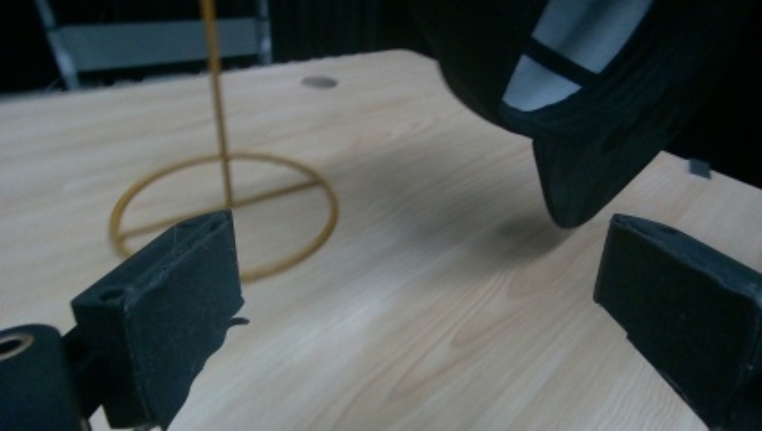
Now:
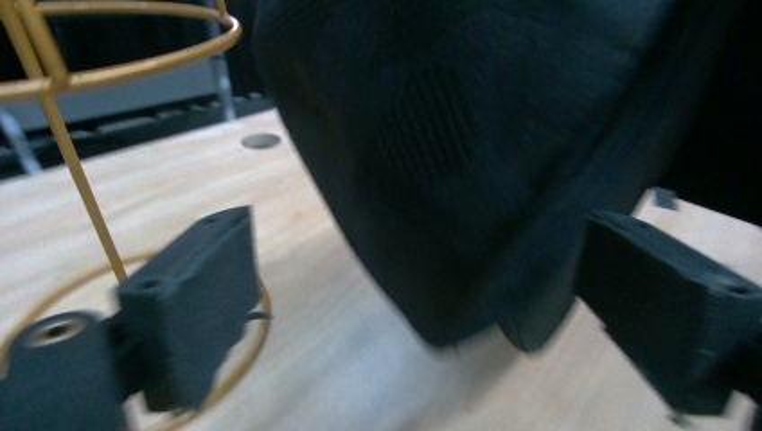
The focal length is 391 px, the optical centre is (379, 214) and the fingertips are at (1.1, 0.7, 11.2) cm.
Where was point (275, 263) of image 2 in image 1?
[338, 175]
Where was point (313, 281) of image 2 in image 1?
[373, 191]
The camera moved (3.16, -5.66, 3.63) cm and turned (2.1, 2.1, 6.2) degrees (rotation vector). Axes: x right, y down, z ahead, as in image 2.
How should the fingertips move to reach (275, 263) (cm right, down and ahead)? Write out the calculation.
Match in image 1: (338, 175)
Lens distortion: small
Corrected for the turn = (338, 175) rotated by (-2.1, -2.1, -6.2) degrees = (320, 195)
Shift in y = 195 - 263 = -68 px
Pixels from centre = 195 - 214 = -19 px
Depth = (focal length × move down - pixels from centre × move ahead) / shift = (391 × (-5.66) - (-19) × 3.63) / (-68) = (-2213.06 - (-68.97)) / (-68) = -2144.09 / (-68) = 31.5 cm
Right of the camera = (x - centre x) × depth / focal length = (275 - 379) × 31.5 / 391 = -8.4 cm
Down from the camera = (y - centre y) × depth / focal length = (263 - 214) × 31.5 / 391 = 3.9 cm
From the fingertips = (right, down, depth) - fingertips = (-8.4, 3.9, 31.5) - (1.1, 0.7, 11.2) = (-9.5, 3.2, 20.3) cm
Between the fingers? no
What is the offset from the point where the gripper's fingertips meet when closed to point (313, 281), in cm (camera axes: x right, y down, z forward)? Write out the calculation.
Match in image 1: (373, 191)
Lens distortion: small
Corrected for the turn = (373, 191) rotated by (-2.1, -2.1, -6.2) degrees = (357, 207)
Shift in y = 207 - 281 = -74 px
Pixels from centre = 207 - 214 = -7 px
Depth = (focal length × move down - pixels from centre × move ahead) / shift = (391 × (-5.66) - (-7) × 3.63) / (-74) = (-2213.06 - (-25.41)) / (-74) = -2187.65 / (-74) = 29.6 cm
Right of the camera = (x - centre x) × depth / focal length = (313 - 379) × 29.6 / 391 = -5.0 cm
Down from the camera = (y - centre y) × depth / focal length = (281 - 214) × 29.6 / 391 = 5.1 cm
From the fingertips = (right, down, depth) - fingertips = (-5.0, 5.1, 29.6) - (1.1, 0.7, 11.2) = (-6.1, 4.4, 18.4) cm
Between the fingers? no
